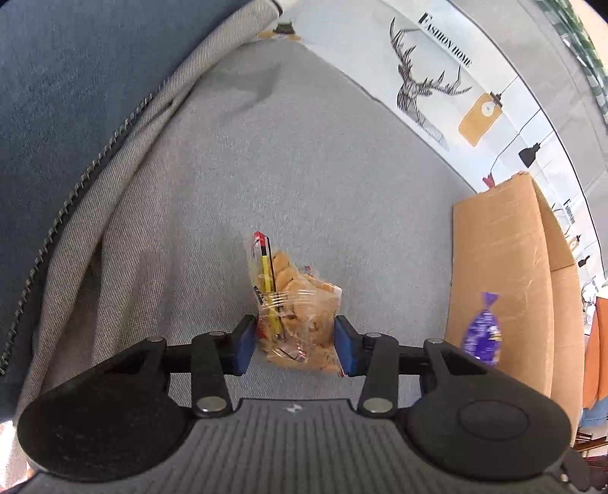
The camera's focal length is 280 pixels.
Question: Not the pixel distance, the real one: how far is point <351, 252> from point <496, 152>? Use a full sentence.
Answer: The actual distance between point <351, 252> and point <496, 152> is close to 49 centimetres.

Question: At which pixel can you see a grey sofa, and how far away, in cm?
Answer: <266, 171>, 23 centimetres

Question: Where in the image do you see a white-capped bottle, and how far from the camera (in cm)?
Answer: I don't see a white-capped bottle.

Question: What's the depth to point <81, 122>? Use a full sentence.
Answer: The distance between the lens and point <81, 122> is 10 centimetres.

